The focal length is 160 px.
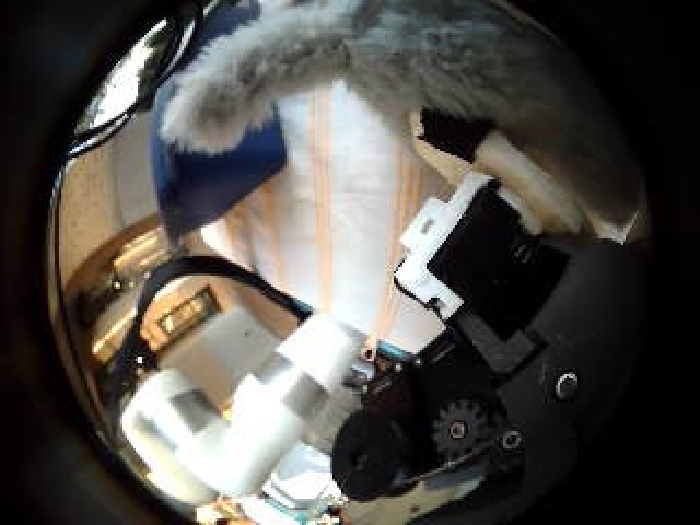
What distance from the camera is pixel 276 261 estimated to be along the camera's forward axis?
19.1cm

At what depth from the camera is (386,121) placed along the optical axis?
7.4cm

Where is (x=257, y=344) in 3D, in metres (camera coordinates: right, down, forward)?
(-1.853, 1.764, 2.872)

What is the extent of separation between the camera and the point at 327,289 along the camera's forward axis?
0.536 ft

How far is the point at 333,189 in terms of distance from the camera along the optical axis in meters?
0.110

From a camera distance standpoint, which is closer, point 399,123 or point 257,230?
point 399,123

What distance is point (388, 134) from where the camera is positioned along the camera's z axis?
0.077 meters

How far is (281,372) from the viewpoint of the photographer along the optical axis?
0.151 meters

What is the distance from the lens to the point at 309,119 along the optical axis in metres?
0.094

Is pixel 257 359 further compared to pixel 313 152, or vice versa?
pixel 257 359

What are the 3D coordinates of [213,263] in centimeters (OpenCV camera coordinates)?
(-18.9, 0.7, 19.2)

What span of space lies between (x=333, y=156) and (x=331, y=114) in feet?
0.096

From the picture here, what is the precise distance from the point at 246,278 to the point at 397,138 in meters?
0.253

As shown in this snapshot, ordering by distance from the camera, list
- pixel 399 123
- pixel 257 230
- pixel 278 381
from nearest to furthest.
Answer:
pixel 399 123
pixel 278 381
pixel 257 230

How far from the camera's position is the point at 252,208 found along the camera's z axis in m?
0.172

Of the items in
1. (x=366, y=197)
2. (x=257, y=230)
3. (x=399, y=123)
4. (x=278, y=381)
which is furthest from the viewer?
(x=257, y=230)

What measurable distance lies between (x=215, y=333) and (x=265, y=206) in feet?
14.764

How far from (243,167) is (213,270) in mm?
174

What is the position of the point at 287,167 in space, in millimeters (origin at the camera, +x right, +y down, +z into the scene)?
(-50, -76, 122)

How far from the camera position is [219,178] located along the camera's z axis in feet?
0.252

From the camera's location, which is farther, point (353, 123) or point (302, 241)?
point (302, 241)

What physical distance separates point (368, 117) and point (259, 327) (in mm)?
4061

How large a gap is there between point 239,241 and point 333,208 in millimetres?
196
